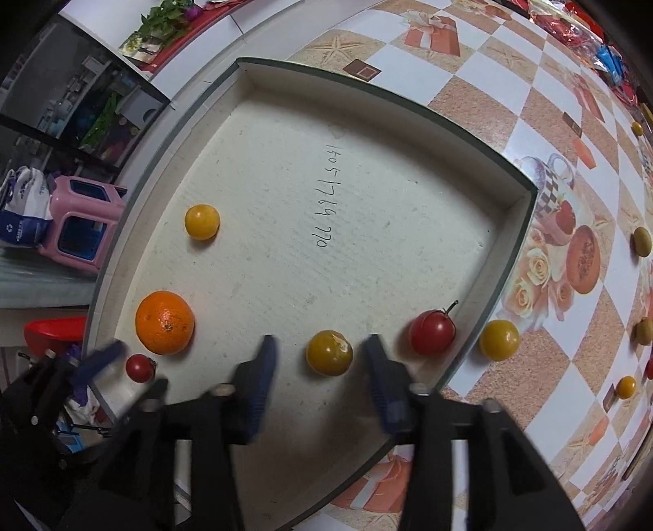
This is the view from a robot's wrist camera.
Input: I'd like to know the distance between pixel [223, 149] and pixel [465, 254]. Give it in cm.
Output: 17.1 cm
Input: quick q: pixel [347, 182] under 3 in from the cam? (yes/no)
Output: no
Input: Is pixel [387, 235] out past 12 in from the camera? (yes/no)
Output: no
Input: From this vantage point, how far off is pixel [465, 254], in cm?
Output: 12.1 cm
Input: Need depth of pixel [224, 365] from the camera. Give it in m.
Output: 0.142 m
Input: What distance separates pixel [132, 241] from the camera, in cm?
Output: 14.8 cm
